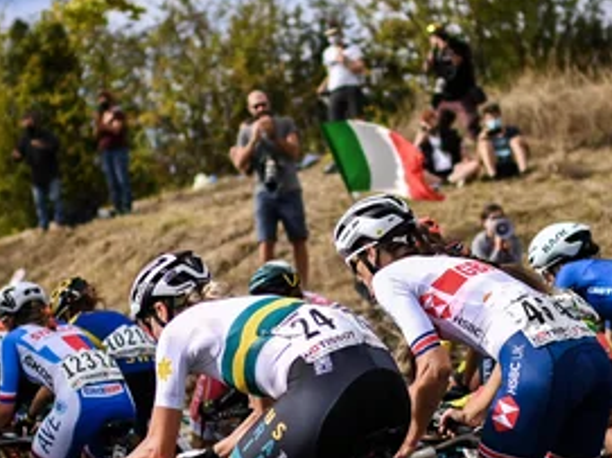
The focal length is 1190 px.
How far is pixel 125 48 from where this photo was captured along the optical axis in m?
37.6

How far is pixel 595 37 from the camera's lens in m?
23.8

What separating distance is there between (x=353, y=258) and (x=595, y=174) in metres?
12.1

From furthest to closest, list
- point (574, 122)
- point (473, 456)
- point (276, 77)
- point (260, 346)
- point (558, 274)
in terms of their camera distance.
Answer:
point (276, 77) → point (574, 122) → point (558, 274) → point (473, 456) → point (260, 346)

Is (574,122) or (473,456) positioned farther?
(574,122)

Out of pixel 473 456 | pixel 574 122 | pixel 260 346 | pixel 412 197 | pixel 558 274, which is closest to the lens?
pixel 260 346

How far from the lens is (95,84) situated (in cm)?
3781

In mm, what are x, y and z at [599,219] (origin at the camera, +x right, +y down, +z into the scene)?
(3524, -105, 14471)

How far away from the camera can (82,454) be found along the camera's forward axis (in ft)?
23.3

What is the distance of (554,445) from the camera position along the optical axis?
182 inches

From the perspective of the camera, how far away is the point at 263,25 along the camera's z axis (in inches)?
1317

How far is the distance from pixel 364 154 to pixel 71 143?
21283 millimetres

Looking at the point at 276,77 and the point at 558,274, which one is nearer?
the point at 558,274

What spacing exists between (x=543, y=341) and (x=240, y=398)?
4.13 metres

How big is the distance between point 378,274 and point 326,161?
17.7 metres

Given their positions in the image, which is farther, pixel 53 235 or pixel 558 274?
pixel 53 235

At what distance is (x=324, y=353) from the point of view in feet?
14.5

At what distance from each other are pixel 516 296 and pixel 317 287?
9.97 metres

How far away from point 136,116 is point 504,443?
32090 mm

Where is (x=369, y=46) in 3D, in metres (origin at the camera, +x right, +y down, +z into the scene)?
(1.39, -4.04, 26.59)

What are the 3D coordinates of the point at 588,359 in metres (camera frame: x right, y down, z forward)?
(1.08, 0.50, 4.61)

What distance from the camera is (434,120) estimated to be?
56.3 feet

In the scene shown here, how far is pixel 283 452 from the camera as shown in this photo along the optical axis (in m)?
4.27
